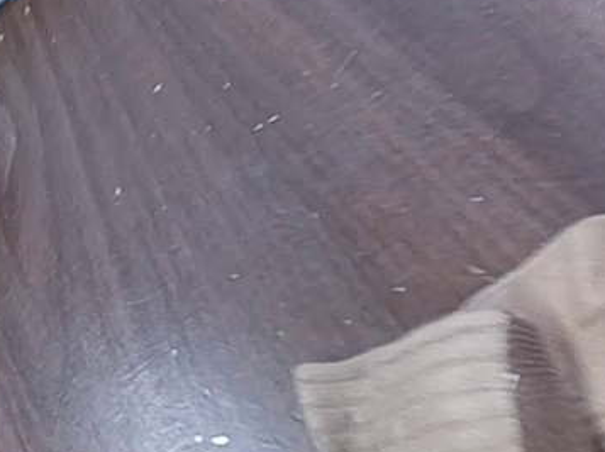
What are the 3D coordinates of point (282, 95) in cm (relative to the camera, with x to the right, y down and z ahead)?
(-0.8, -4.8, 20.8)

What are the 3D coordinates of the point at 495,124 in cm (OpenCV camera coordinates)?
(6.2, -3.3, 17.7)

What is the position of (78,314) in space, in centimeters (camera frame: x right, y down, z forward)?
(-7.9, 3.0, 19.1)

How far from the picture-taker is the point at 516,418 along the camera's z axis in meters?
0.109

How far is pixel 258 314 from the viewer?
0.172 meters

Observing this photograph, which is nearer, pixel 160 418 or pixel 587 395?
pixel 587 395

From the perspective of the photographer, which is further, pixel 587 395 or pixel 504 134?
pixel 504 134

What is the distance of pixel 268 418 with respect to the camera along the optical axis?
15.6 centimetres

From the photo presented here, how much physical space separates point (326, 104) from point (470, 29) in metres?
0.061

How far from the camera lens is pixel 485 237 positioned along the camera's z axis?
0.531 ft

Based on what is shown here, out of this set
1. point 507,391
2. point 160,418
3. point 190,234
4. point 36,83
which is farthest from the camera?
point 36,83

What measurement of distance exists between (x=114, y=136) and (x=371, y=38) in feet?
0.358

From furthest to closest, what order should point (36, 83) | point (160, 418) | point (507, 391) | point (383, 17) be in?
1. point (36, 83)
2. point (383, 17)
3. point (160, 418)
4. point (507, 391)

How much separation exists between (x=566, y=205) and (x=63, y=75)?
0.227 metres

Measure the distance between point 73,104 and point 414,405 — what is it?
7.89 inches

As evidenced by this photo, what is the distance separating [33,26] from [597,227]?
0.297 m

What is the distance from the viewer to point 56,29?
0.277m

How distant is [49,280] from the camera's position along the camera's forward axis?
0.202 m

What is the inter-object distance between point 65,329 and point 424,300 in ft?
0.406

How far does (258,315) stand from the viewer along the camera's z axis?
17.1cm

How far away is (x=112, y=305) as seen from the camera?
18.9 centimetres

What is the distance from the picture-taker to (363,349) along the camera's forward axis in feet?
0.517

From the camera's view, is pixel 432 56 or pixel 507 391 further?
pixel 432 56
